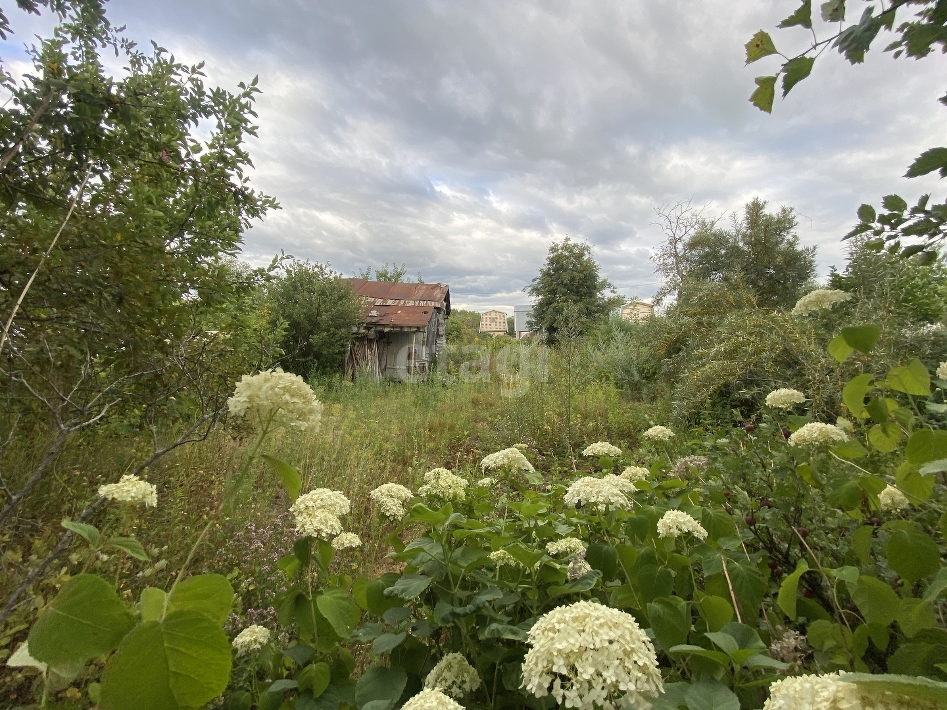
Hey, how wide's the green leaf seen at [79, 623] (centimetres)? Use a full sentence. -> A grasp on the green leaf seen at [79, 623] requires a jaw opening of about 10.4 cm.
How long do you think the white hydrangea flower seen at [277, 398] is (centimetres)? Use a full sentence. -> Lengthwise, the white hydrangea flower seen at [277, 398] comes in at around 14.6 cm.
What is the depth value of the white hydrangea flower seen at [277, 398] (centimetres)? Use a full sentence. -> The distance between the lens and the white hydrangea flower seen at [277, 398] is 80.6 cm.
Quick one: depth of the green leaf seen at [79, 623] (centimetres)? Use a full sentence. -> The camera's distance to the green leaf seen at [79, 623] comes out to 68.5 cm.
